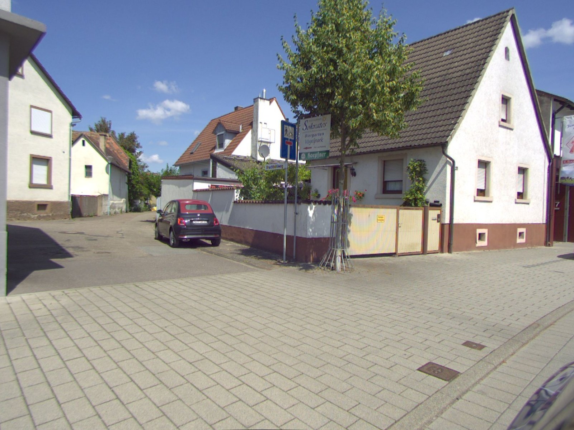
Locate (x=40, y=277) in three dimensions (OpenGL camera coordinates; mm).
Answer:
(-4317, -1062, -5990)

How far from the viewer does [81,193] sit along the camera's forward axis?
2726 cm

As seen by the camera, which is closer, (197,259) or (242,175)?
(197,259)

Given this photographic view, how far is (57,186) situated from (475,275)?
856 inches

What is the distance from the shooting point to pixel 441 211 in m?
12.1

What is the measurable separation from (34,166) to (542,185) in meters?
25.5

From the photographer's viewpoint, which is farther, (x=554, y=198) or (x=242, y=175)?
(x=554, y=198)

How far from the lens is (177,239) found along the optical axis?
10918 millimetres

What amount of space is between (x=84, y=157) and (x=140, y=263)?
83.2 feet

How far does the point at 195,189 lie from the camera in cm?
1588

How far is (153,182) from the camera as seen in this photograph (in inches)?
848

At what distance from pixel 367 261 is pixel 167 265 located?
199 inches

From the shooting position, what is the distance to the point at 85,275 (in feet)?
21.3

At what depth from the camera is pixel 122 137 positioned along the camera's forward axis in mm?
44226

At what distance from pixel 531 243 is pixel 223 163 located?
16085 mm

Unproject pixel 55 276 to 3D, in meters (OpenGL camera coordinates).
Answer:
(-4.16, -1.07, -6.15)

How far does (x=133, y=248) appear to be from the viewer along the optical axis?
10.3 metres

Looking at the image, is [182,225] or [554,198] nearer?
[182,225]

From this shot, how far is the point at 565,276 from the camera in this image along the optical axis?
8.78 m

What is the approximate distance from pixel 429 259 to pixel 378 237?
1.50 metres

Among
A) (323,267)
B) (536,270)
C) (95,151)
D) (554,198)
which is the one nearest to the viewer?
(323,267)

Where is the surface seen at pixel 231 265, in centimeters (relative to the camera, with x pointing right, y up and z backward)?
(-132, -115, -836)

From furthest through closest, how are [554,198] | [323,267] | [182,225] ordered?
1. [554,198]
2. [182,225]
3. [323,267]
